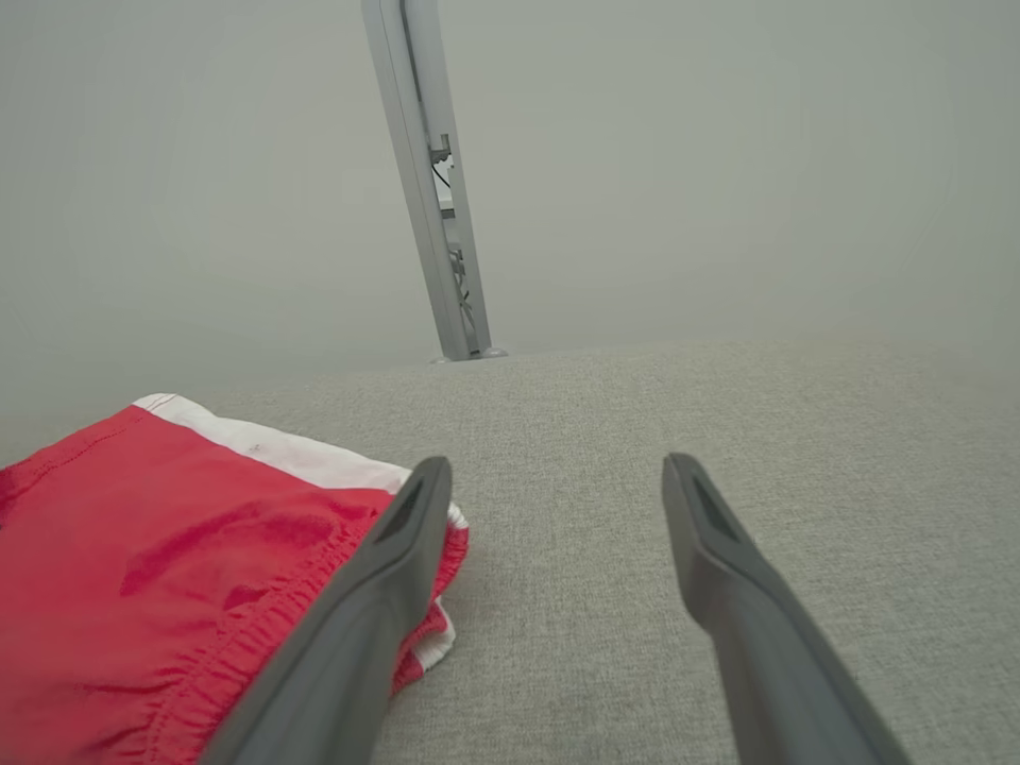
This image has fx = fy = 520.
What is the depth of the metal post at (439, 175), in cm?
58.9
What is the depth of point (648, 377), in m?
0.353
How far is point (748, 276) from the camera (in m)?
0.669
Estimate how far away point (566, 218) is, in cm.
63.2
